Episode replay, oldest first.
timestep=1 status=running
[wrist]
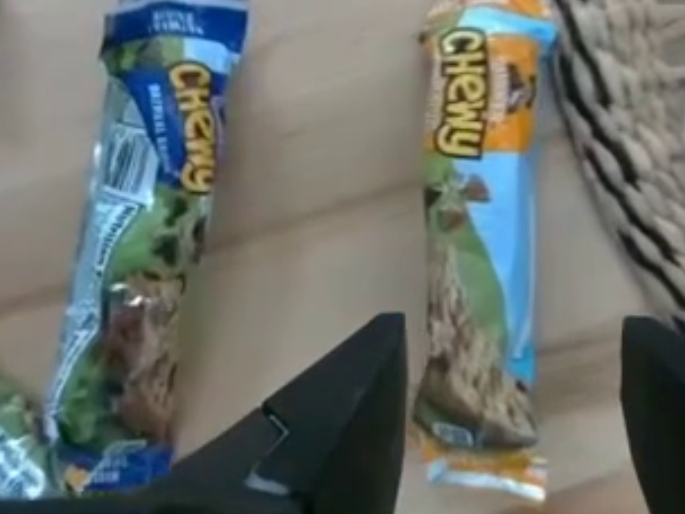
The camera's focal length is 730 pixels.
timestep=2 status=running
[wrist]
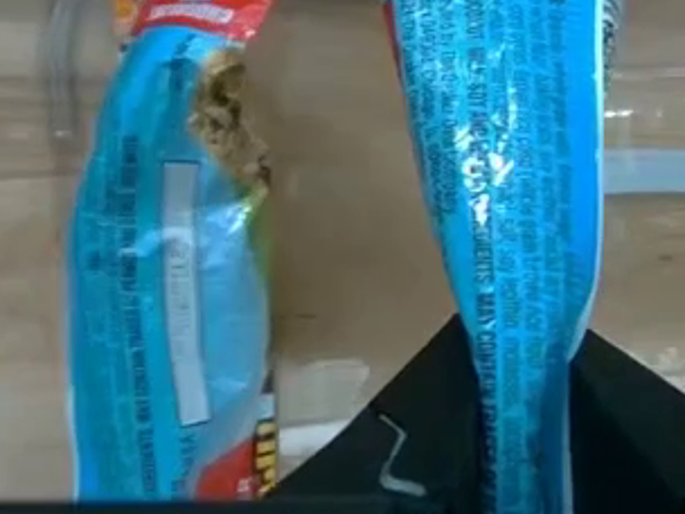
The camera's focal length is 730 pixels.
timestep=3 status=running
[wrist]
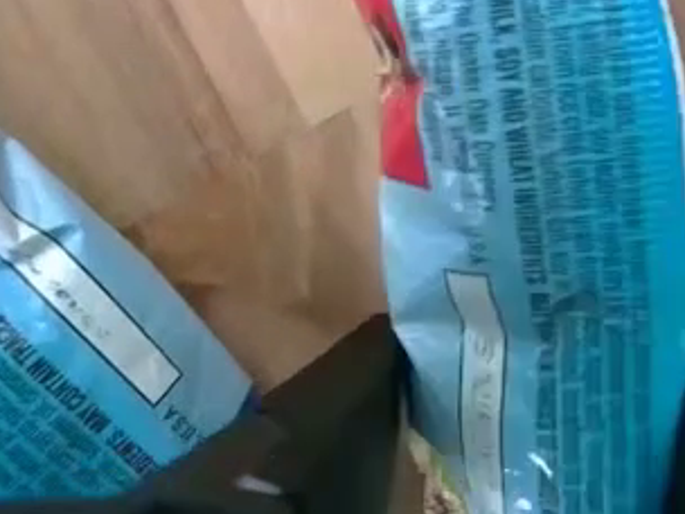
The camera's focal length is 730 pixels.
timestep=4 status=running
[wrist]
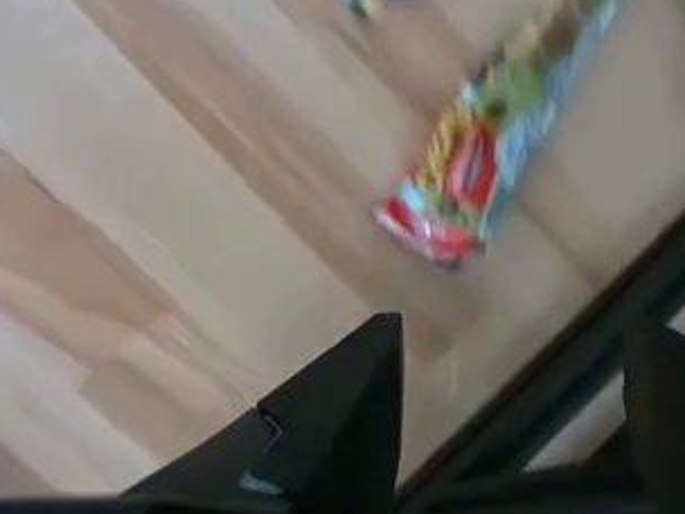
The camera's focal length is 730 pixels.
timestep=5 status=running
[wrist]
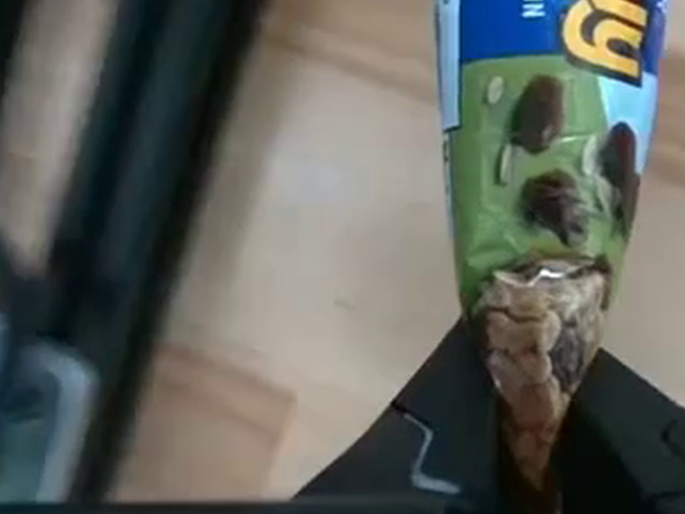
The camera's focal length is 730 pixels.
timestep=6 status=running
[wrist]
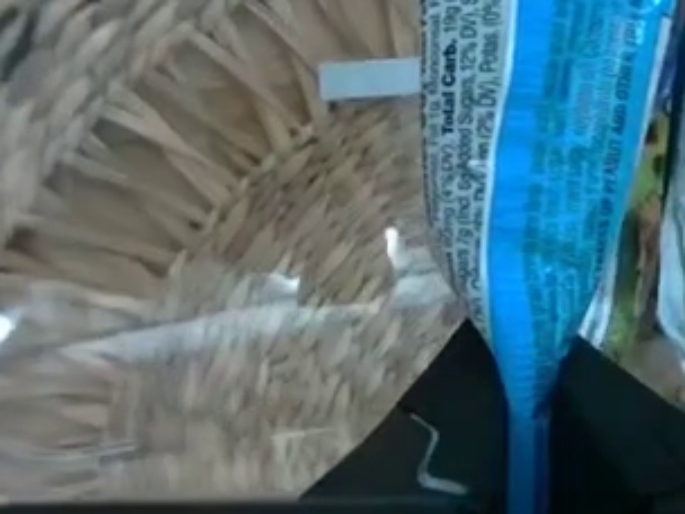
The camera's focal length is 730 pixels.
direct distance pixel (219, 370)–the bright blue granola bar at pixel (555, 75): 5.6 in
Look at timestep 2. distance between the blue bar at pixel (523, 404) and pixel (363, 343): 3.0 in
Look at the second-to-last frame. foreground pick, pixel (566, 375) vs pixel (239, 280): Pixel (566, 375)
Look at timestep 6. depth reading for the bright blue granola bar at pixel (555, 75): 3.1 in
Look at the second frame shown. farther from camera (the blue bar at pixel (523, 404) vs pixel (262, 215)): Pixel (262, 215)
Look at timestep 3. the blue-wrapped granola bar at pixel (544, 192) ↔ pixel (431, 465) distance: 1.5 in
